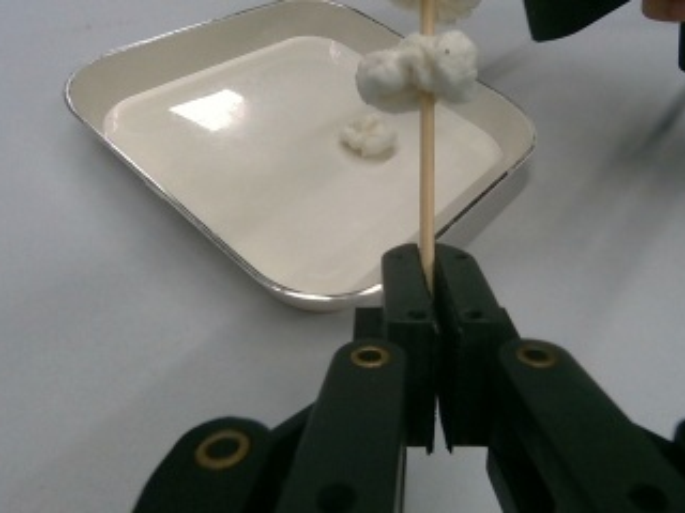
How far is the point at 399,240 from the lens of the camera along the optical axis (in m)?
0.173

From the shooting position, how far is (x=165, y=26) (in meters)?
0.246

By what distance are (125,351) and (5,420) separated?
0.030m

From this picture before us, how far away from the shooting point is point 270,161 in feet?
0.624

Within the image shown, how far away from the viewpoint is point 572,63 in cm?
28.6

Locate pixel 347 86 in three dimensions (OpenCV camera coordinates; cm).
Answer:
(0.3, -8.4, 23.0)

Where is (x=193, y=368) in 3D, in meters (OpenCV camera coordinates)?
(-0.042, 0.032, 0.135)

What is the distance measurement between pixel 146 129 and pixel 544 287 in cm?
16.9

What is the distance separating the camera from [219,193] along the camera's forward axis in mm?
177

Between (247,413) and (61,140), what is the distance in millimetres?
133

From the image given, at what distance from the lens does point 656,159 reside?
23.2 centimetres

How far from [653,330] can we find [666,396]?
2.6 cm

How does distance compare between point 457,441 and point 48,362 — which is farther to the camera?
point 48,362

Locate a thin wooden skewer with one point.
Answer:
(424, 169)

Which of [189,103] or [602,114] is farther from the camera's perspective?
[602,114]

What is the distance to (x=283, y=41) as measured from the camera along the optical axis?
9.74 inches

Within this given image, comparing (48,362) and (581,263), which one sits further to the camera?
(581,263)

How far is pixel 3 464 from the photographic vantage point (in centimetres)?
11.6
